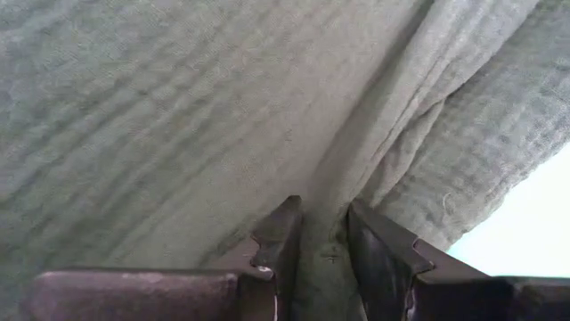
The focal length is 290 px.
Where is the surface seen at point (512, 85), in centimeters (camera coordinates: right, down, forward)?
(8.8, -3.0, 11.1)

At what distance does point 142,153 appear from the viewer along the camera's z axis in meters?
0.09

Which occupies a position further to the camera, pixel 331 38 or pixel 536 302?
pixel 331 38

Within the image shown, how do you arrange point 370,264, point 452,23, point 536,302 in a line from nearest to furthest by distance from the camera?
point 536,302 < point 370,264 < point 452,23

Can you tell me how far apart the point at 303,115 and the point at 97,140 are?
68 millimetres

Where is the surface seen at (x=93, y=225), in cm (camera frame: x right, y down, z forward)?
(-6.1, 1.9, 8.9)

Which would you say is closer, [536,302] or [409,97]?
[536,302]

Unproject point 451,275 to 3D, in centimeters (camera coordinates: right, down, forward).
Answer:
(3.2, 2.2, 5.6)

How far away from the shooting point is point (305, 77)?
4.19 inches

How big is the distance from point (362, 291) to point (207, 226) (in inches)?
2.09

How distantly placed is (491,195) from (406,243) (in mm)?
54

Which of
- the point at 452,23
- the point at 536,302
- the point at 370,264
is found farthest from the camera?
the point at 452,23

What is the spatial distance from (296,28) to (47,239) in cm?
10.6

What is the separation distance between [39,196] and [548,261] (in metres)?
0.19

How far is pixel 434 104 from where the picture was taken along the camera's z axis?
0.11m

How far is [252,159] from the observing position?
0.335 feet

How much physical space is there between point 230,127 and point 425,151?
72 mm

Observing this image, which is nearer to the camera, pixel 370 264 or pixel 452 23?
pixel 370 264

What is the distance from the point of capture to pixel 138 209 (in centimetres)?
9.3

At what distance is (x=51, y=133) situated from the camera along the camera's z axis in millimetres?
85

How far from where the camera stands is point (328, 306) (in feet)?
0.31

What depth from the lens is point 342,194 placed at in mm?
98

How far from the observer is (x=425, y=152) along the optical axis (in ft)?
0.35
